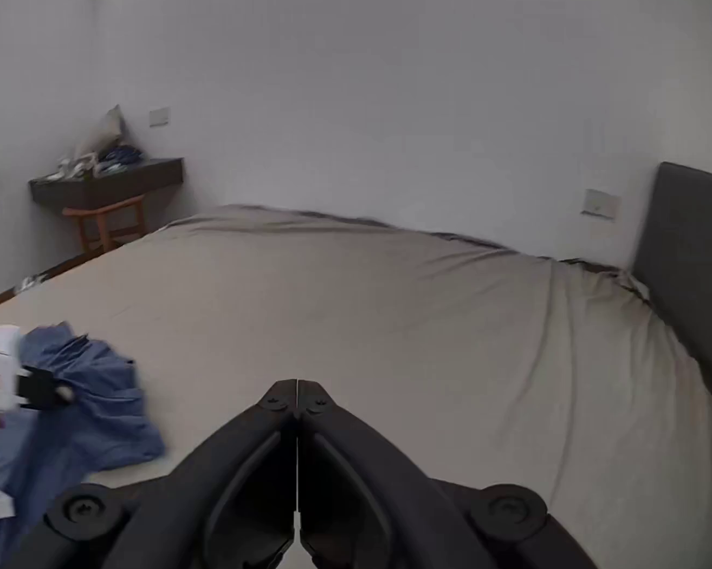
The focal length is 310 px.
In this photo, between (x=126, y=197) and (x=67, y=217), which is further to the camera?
(x=67, y=217)

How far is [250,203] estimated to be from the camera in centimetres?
141.2

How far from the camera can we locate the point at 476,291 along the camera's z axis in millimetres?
835

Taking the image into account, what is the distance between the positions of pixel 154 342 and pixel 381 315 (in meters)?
0.49

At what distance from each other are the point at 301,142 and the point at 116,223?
110.8 centimetres

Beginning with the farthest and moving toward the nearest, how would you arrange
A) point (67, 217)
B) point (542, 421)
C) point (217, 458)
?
1. point (67, 217)
2. point (542, 421)
3. point (217, 458)

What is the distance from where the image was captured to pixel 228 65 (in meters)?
1.10

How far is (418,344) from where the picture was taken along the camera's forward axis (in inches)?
24.45

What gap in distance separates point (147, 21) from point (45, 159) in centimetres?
111.9

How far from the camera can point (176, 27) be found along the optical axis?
1034 mm

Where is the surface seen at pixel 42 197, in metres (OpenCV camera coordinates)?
(-1.768, -0.467, 1.065)

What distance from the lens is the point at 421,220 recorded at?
123.1 cm

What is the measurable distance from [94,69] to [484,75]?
2.40m

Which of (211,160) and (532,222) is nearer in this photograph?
(532,222)

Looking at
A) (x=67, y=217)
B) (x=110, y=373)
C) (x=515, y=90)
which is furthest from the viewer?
(x=67, y=217)

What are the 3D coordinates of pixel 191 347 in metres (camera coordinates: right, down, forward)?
(-0.311, 0.129, 0.528)

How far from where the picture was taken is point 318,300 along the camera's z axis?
0.73 m

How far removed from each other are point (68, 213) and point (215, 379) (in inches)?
49.67

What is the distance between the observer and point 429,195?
1176mm

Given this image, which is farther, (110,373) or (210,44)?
(210,44)

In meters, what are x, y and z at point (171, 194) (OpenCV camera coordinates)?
(-1.071, -0.527, 1.524)

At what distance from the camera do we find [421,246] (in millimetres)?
1109

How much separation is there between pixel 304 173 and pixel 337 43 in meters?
0.58
